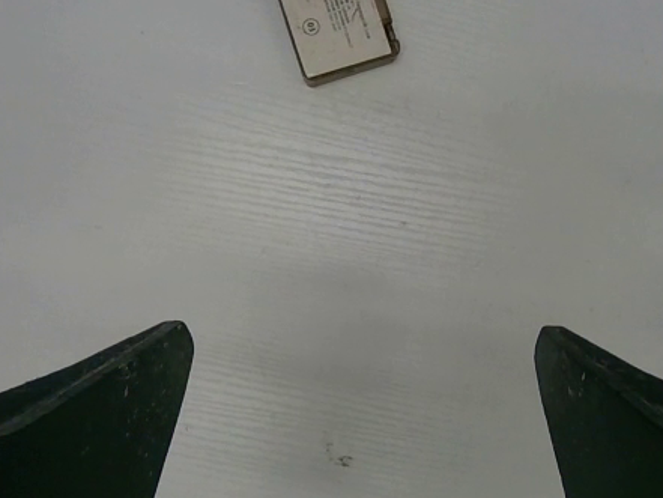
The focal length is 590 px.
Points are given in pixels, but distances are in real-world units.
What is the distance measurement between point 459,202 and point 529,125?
0.184 feet

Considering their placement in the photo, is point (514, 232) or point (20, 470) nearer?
point (20, 470)

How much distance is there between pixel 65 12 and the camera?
0.31m

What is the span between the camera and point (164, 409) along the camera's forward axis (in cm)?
13.7

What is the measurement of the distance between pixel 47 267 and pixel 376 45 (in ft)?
0.66

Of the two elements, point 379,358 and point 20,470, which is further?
point 379,358

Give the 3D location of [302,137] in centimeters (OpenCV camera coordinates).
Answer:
(-1.4, -5.8, 31.0)

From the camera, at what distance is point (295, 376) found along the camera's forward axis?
0.31m

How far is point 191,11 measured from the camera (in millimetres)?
312

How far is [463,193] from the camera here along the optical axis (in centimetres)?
30.8

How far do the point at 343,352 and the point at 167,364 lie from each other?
17.9 cm

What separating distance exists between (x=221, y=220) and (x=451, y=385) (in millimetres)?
149

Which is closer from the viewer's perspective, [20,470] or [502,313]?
[20,470]

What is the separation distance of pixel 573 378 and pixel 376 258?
0.20 meters

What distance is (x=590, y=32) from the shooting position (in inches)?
12.08

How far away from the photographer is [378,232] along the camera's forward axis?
12.17 inches

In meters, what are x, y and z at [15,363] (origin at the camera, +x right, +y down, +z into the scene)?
(-0.162, 0.059, 0.314)

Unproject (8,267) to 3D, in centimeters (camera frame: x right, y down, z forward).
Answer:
(-16.4, 1.0, 31.4)

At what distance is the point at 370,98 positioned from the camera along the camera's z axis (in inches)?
12.18

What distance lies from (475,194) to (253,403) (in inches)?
6.34

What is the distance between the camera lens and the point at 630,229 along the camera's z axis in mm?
306
